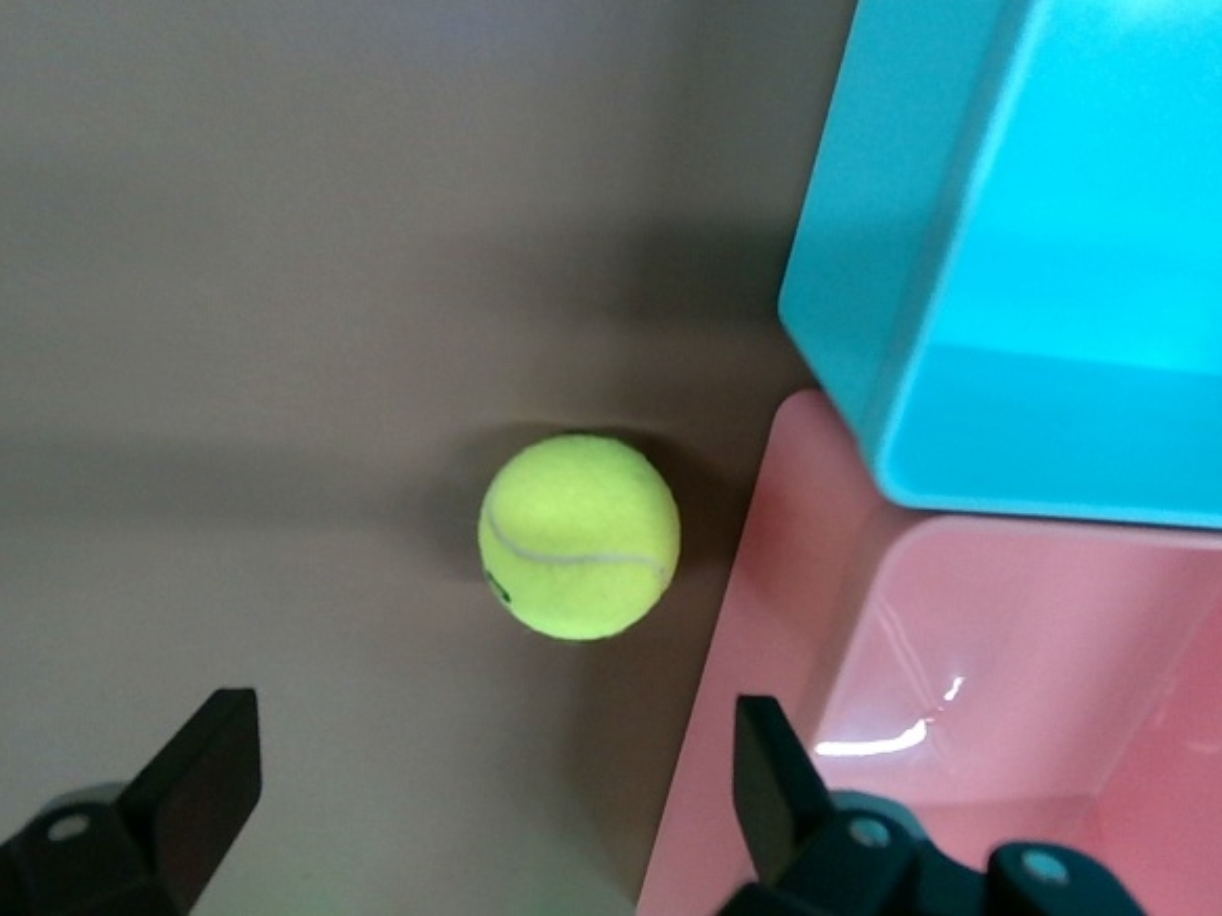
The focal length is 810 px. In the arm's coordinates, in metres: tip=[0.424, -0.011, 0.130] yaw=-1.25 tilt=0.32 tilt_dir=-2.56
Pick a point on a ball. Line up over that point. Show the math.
Ball: at (577, 537)
Spot straight below the gripper: (488, 430)
Gap right in the picture ≈ 0.025 m
Gap up in the picture ≈ -0.013 m
Picture right, in the arm's axes = (cos(yaw), sin(yaw)) = (cos(-1.25), sin(-1.25)) = (0.315, -0.949)
Picture up, in the arm's axes = (-sin(yaw), cos(yaw)) = (0.949, 0.315)
Move = gap right × picture right + gap up × picture up = 0.025 × (0.315, -0.949) + (-0.013) × (0.949, 0.315) = (-0.004, -0.028) m
Target = tip + move = (0.424, -0.011) + (-0.004, -0.028) = (0.420, -0.039) m
Distance to move = √((-0.004)² + (-0.028)²) = 0.028 m
Lined up before the move (within 0.02 m)? 0.028 ≥ 0.02, so no
